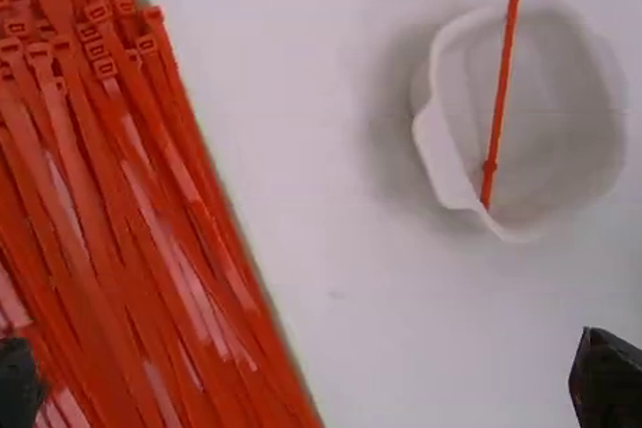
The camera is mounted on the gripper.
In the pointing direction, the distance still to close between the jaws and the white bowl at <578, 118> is 324 millimeters.
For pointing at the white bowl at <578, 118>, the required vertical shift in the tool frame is down.
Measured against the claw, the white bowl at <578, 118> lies right.
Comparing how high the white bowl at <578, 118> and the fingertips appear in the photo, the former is higher.
